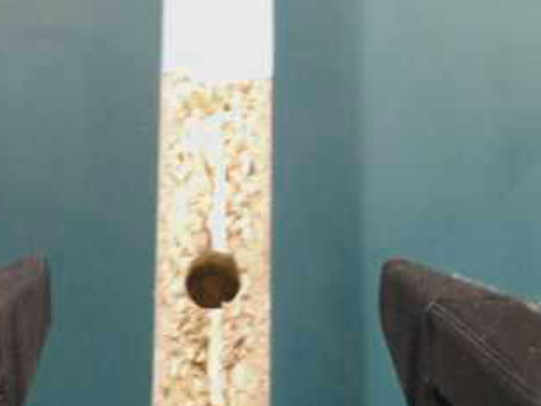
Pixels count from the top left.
What depth does the camera see the point at 130,398 at, in inches? Digits only. -> 7.8
Taking depth into account, what's the distance between the point at 147,228 and the point at 298,130, in inches? Digits only. -> 1.3
Quick one: depth of the point at 147,228, in inches? Digits only. -> 8.1
At what distance from the camera does the point at 288,76 appear, in inches? Digits only. -> 8.5
I want to know how far the point at 298,130 is from the camera. (Unit: inches) Digits only. -> 8.4
Taking 4.9 in as the threshold, is the point at 20,125 beyond it from the camera? (yes/no) -> Yes.
